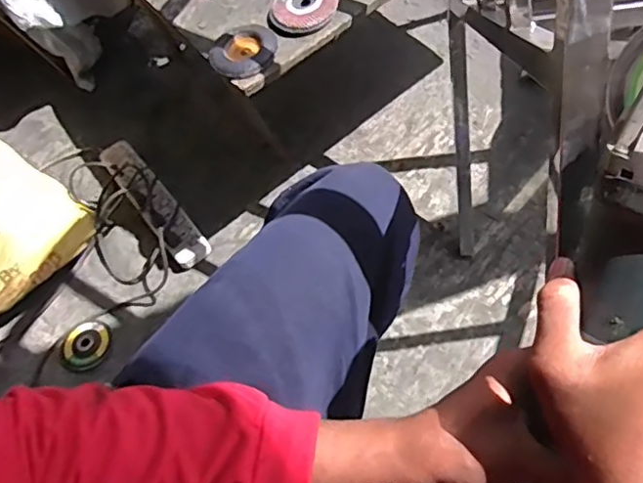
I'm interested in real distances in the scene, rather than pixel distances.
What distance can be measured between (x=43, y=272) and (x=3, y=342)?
14.1 cm

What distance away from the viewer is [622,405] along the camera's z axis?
25.8cm

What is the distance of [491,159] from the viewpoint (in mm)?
1109

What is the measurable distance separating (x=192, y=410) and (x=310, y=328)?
12.3 centimetres

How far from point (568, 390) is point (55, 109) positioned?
55.47 inches

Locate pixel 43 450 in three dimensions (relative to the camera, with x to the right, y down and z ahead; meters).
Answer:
(-0.140, 0.106, 0.340)

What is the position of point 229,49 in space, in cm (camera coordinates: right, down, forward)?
(-12.4, -27.0, 81.8)

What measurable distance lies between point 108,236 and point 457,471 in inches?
39.72

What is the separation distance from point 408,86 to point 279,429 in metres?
1.012

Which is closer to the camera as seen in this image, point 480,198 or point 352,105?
point 480,198

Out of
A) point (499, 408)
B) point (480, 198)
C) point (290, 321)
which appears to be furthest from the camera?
point (480, 198)

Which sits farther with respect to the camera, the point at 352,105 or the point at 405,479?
the point at 352,105

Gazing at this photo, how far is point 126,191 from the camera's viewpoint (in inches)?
46.26

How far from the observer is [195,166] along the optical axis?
1.254 m

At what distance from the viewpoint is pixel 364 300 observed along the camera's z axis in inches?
19.49

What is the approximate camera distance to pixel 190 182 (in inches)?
49.07

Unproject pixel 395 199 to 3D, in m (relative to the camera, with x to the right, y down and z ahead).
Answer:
(0.069, -0.039, 0.521)

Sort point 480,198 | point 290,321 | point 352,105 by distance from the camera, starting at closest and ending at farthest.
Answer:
point 290,321 → point 480,198 → point 352,105

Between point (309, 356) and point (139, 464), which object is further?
point (309, 356)

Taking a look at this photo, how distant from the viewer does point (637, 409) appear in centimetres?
25.5

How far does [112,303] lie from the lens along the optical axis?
1.147m

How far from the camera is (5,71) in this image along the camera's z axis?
4.716 ft

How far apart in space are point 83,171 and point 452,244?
0.761 meters
